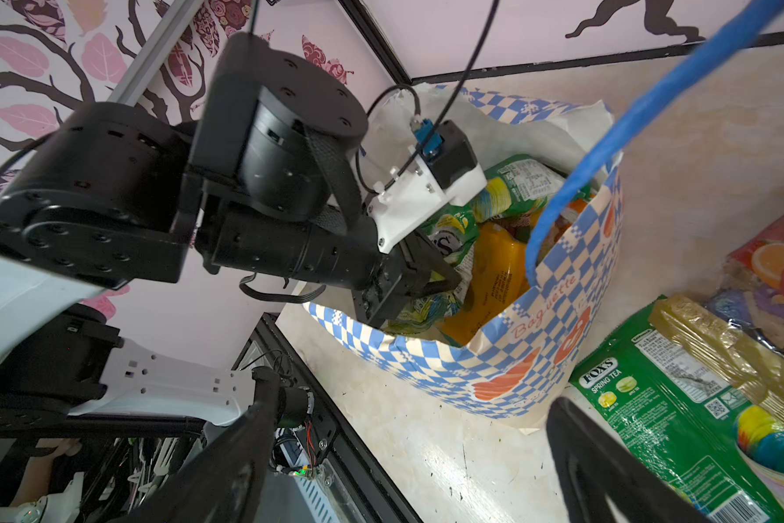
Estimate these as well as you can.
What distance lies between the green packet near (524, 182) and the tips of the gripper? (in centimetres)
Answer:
28.8 cm.
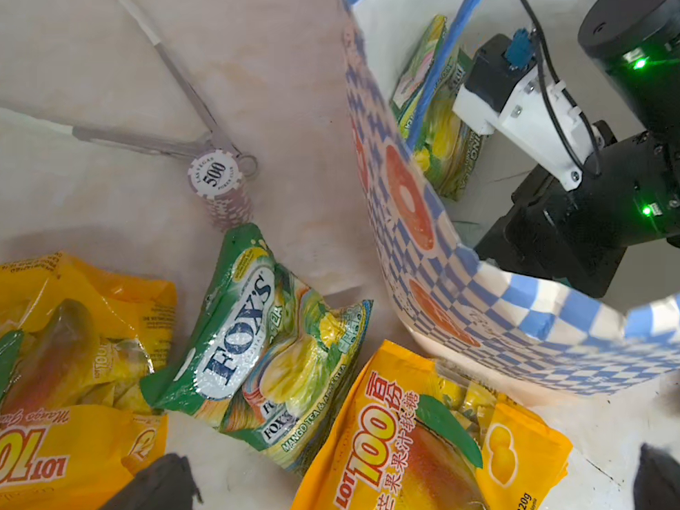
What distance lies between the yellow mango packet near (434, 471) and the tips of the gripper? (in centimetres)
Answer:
22.6 cm.
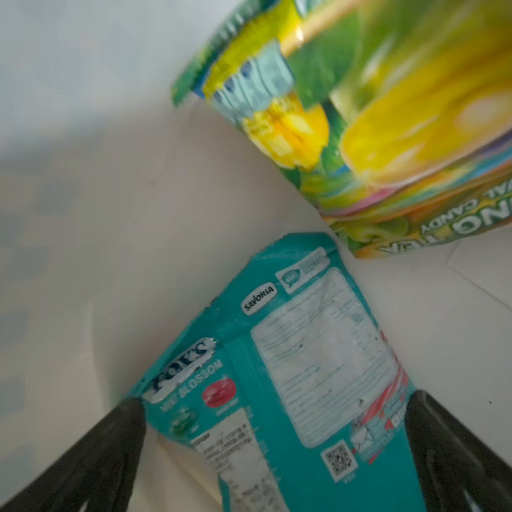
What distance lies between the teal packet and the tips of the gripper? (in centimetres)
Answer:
4.7 cm.
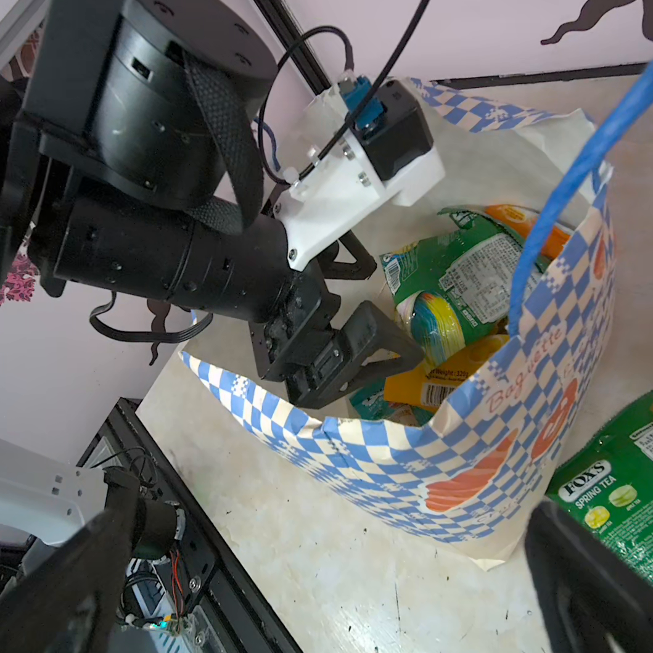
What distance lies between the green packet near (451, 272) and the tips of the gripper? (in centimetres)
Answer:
30.2 cm.
